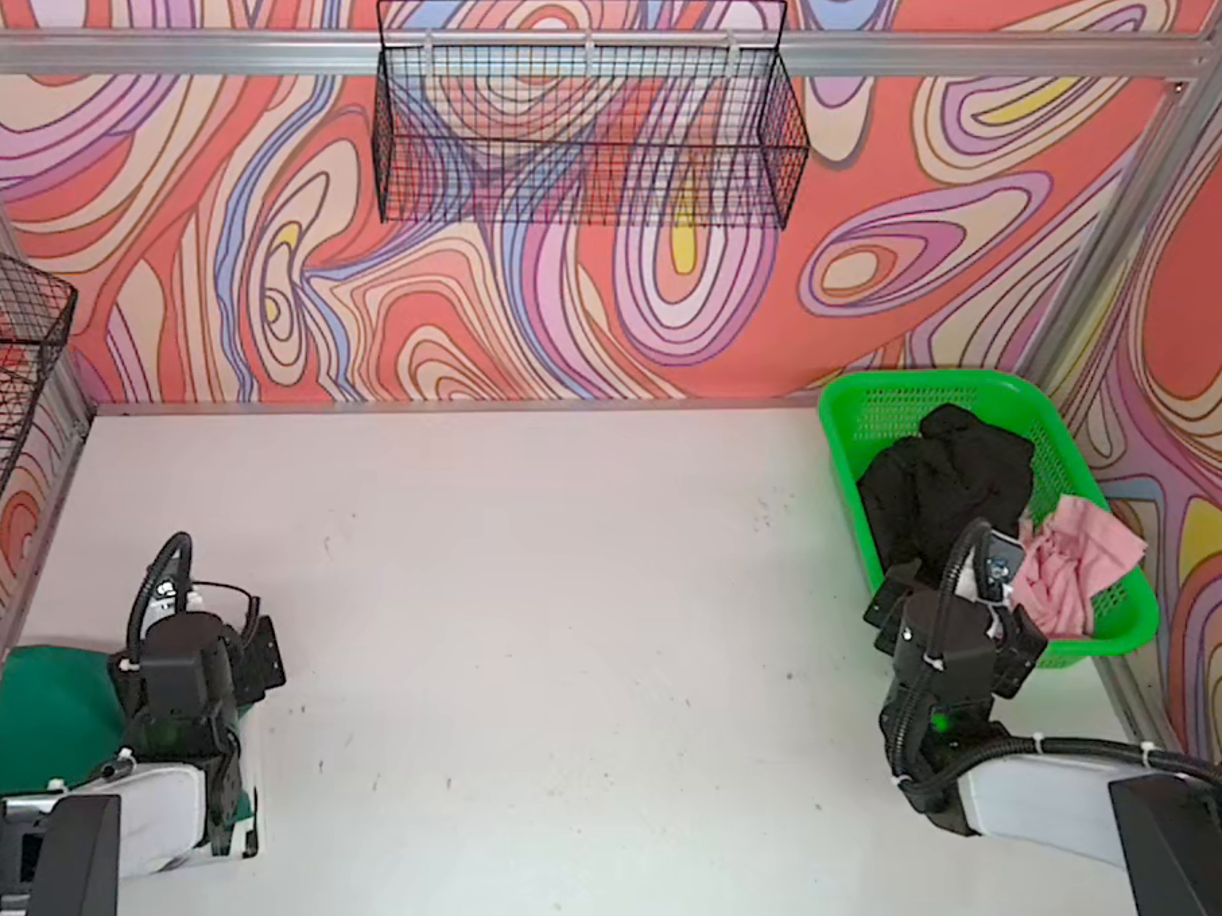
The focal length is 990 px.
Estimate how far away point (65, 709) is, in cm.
85.6
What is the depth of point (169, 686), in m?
0.713
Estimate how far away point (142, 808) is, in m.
0.578
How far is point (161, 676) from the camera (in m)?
0.720
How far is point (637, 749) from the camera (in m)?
0.946
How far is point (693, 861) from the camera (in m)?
0.874
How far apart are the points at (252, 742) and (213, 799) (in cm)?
24.0
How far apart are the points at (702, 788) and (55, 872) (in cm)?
60.6
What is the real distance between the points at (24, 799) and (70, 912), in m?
0.078
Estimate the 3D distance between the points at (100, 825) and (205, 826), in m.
0.205
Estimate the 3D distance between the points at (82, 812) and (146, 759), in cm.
23.4
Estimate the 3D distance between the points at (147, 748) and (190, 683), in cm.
6.4
